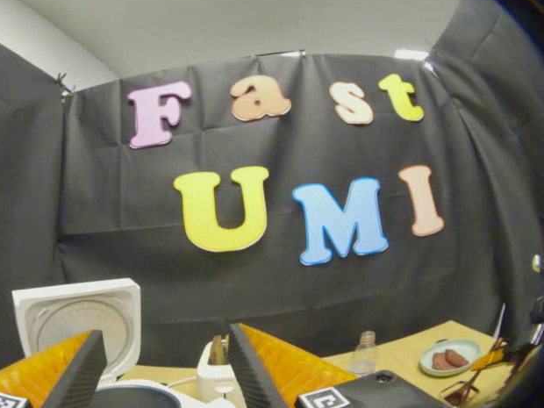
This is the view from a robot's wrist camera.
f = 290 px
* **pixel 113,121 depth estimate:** 108 cm.
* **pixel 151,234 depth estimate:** 94 cm.
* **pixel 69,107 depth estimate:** 109 cm.
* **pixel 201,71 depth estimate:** 118 cm.
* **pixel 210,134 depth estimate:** 107 cm.
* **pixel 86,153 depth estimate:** 102 cm.
